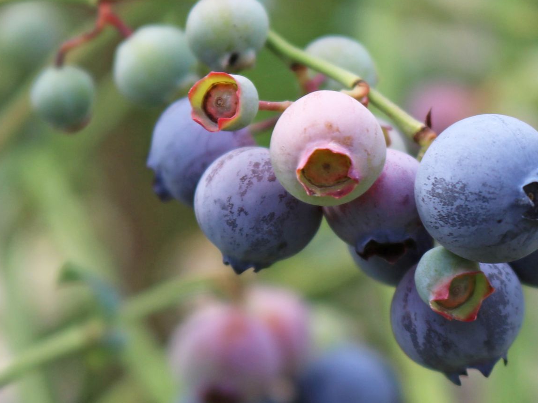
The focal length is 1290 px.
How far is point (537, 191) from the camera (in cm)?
12.9
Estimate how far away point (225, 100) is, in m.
0.131
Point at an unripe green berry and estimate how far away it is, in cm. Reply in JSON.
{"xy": [226, 30], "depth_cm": 14.3}
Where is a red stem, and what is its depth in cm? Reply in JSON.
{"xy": [95, 31], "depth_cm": 16.3}
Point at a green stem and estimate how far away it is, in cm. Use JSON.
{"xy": [347, 81], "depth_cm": 13.9}
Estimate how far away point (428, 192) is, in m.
0.128
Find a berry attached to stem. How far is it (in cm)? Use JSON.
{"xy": [224, 102], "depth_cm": 13.1}
